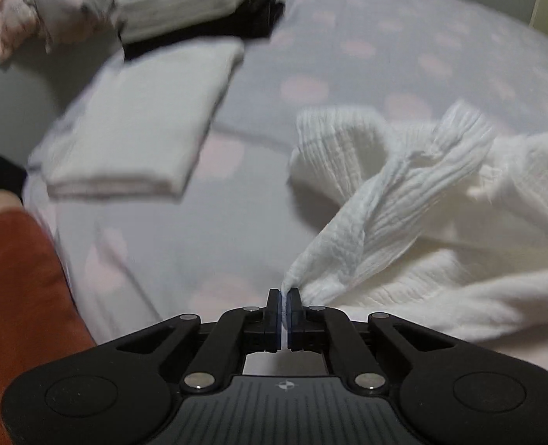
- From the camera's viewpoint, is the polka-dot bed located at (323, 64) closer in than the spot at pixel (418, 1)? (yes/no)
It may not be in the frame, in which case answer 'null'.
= yes
